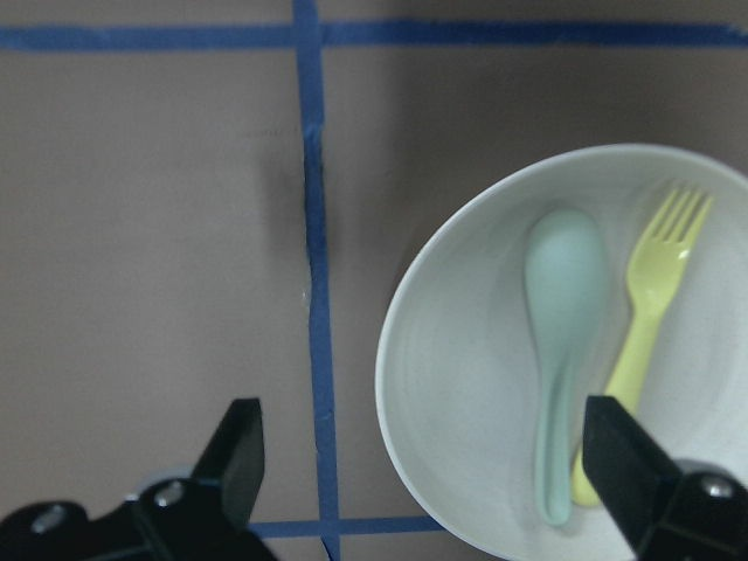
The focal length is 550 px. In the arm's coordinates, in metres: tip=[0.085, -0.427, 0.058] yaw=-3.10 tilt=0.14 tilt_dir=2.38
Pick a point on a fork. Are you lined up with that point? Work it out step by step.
Fork: pixel (658, 262)
Where the gripper would land: (397, 319)
Gap right in the picture ≈ 0.117 m
Gap up in the picture ≈ 0.017 m
Picture right, in the arm's axes = (cos(yaw), sin(yaw)) = (cos(-3.10), sin(-3.10)) = (-0.999, -0.042)
Picture up, in the arm's axes = (-sin(yaw), cos(yaw)) = (0.042, -0.999)
Move = gap right · picture right + gap up · picture up = 0.117 · (-0.999, -0.042) + 0.017 · (0.042, -0.999) = (-0.116, -0.022) m
New position = tip + move = (0.085, -0.427) + (-0.116, -0.022) = (-0.031, -0.449) m
Distance to move = √((-0.116)² + (-0.022)²) = 0.118 m
Lined up (within 0.02 m)? 0.118 ≥ 0.02, so no
